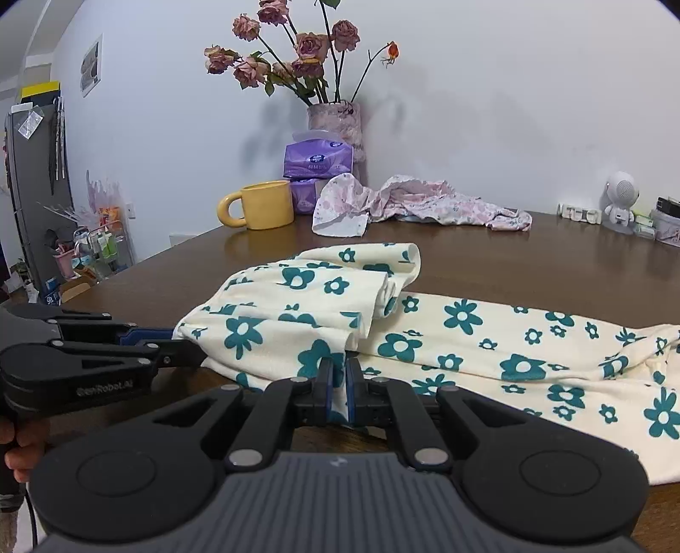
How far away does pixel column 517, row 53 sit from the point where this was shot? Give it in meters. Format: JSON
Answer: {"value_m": 0.49}
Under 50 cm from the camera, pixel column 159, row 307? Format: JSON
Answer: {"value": true}
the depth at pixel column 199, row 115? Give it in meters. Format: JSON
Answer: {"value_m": 0.96}
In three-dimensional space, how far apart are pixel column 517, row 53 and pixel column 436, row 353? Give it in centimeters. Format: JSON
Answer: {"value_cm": 73}
